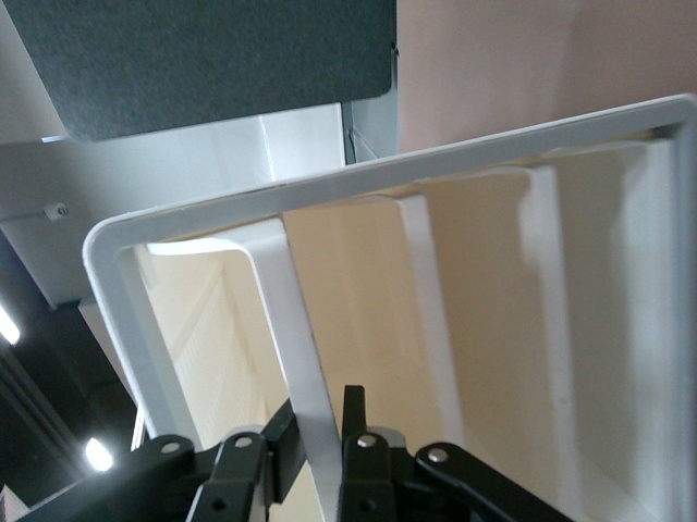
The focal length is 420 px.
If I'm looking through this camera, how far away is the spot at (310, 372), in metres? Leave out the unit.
0.139

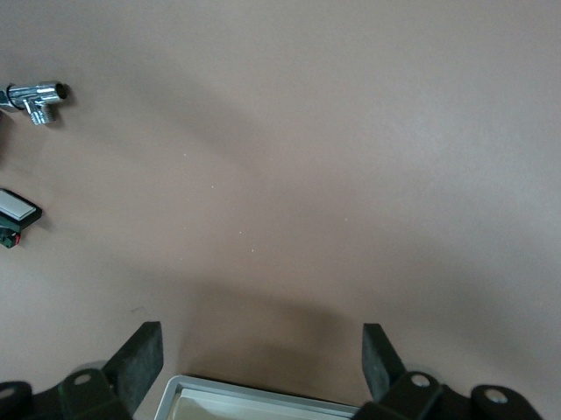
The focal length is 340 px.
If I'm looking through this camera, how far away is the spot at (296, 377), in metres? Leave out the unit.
0.461

